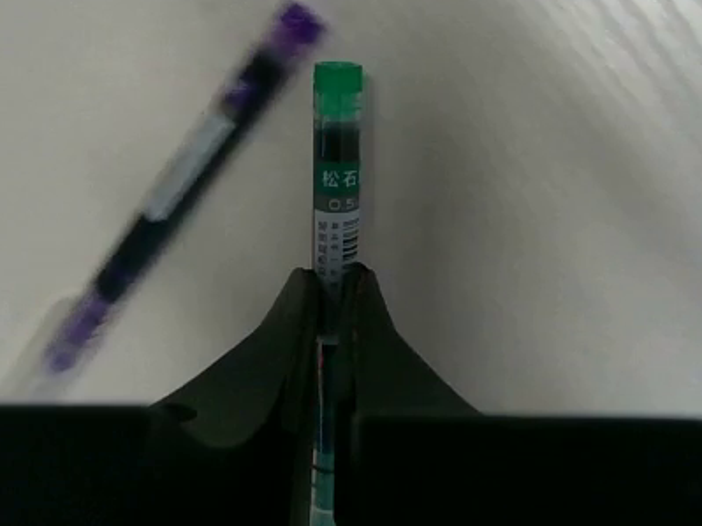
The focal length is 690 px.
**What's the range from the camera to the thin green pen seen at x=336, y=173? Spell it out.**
one hundred thirty-four millimetres

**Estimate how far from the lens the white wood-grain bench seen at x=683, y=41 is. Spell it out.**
one hundred thirty-one millimetres

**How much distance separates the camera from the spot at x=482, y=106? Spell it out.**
one hundred forty-three millimetres

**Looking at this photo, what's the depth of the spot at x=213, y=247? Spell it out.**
one hundred sixty-seven millimetres

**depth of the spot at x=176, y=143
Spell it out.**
one hundred fifty-nine millimetres

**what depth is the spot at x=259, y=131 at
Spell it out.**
one hundred fifty-four millimetres

